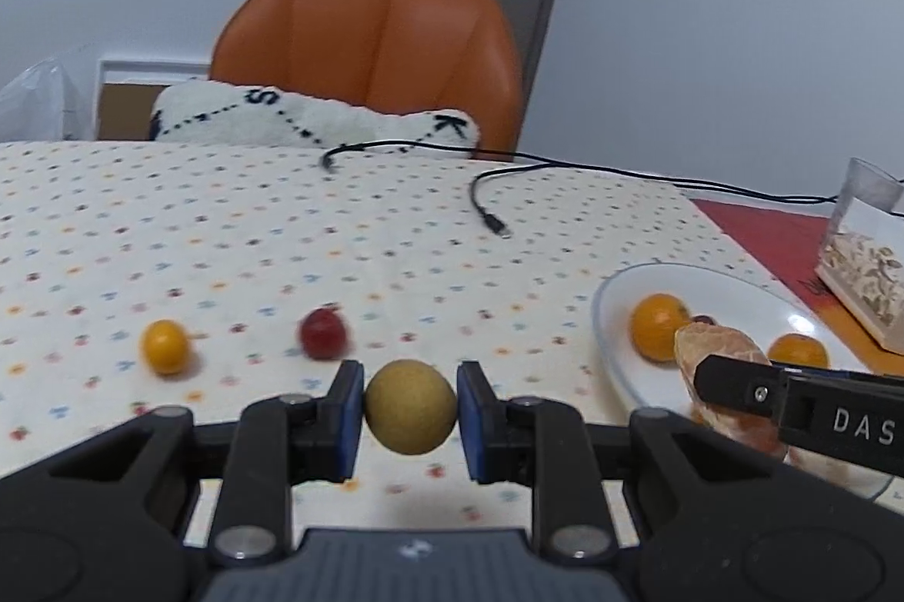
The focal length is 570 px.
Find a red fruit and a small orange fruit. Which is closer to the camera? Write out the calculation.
Red fruit: at (324, 334), depth ≈ 26.9 cm
Small orange fruit: at (657, 317), depth ≈ 30.0 cm
Depths: 26.9 < 30.0
Closer to the camera: red fruit
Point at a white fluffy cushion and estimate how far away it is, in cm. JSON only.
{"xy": [208, 112], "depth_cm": 75.5}
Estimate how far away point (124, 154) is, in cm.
43.6
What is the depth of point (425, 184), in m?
0.492
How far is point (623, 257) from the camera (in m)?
0.441
